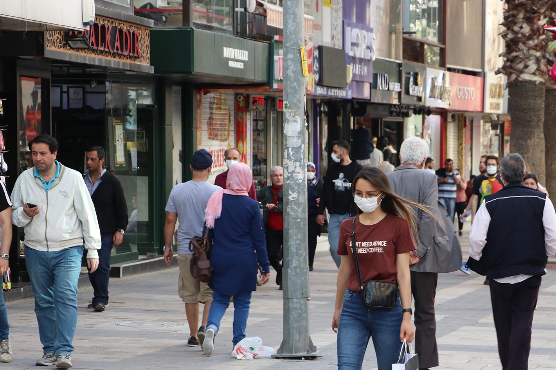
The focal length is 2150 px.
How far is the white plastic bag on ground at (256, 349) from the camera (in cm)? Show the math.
Endpoints: (231, 354), (275, 351)
True size ≈ 37.8 cm
Size in the image = √((275 − 231)² + (354 − 351)²) = 44 px
Distance = focal length × true size ÷ size in the image = 2150 × 37.8 ÷ 44 = 1847.0 cm
